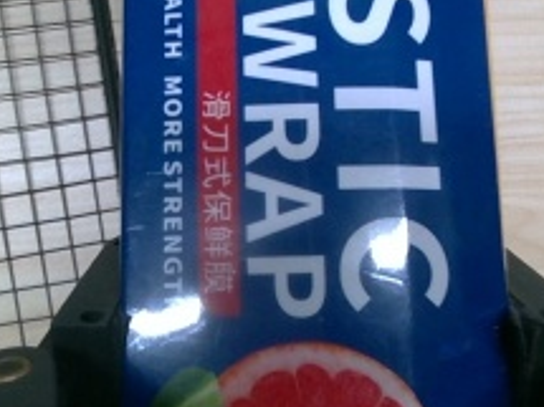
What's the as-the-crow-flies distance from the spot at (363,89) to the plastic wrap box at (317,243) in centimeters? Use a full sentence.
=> The vector from the spot at (363,89) to the plastic wrap box at (317,243) has a length of 2.4 centimetres.
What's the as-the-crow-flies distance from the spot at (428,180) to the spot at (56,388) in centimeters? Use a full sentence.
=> The vector from the spot at (428,180) to the spot at (56,388) has a length of 5.7 centimetres.
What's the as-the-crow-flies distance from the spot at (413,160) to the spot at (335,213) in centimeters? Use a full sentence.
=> The vector from the spot at (413,160) to the spot at (335,213) has a length of 1.4 centimetres.
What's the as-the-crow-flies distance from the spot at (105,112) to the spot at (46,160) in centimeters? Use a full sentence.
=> The vector from the spot at (105,112) to the spot at (46,160) has a length of 3.1 centimetres.
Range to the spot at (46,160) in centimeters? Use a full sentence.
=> From the lens, the spot at (46,160) is about 22.2 centimetres away.
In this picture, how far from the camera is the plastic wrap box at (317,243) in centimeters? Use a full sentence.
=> From the viewpoint of this photo, the plastic wrap box at (317,243) is 7.7 centimetres away.
